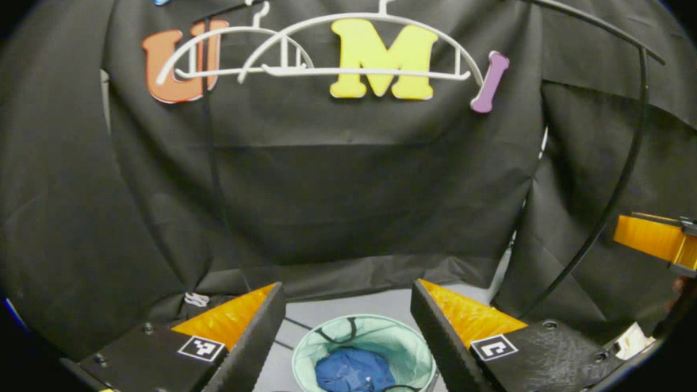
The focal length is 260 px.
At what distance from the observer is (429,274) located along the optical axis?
1109mm

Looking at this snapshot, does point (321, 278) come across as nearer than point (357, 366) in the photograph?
No

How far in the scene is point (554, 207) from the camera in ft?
2.457

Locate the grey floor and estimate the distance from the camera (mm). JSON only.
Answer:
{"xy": [392, 302], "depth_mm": 1099}

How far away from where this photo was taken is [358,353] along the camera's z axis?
723 mm

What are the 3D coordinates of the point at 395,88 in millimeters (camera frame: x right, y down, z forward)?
(140, -363, 685)

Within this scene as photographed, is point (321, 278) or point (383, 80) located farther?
point (321, 278)

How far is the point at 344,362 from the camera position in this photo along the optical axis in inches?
27.49

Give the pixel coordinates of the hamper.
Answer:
(400,344)

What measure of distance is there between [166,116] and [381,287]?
1167 millimetres

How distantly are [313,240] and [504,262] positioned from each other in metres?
0.985

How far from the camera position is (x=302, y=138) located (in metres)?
0.723

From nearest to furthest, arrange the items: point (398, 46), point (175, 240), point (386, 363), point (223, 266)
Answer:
1. point (398, 46)
2. point (386, 363)
3. point (175, 240)
4. point (223, 266)

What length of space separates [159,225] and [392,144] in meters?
0.939

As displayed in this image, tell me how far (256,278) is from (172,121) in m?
0.838

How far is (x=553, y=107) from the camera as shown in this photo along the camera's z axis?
2.118ft

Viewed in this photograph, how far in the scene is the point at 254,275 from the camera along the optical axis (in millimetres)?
1065

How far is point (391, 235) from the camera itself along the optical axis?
1024 mm

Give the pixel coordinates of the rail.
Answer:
[558, 7]

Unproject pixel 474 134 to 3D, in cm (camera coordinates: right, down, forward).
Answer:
(43.3, -23.3, 76.8)
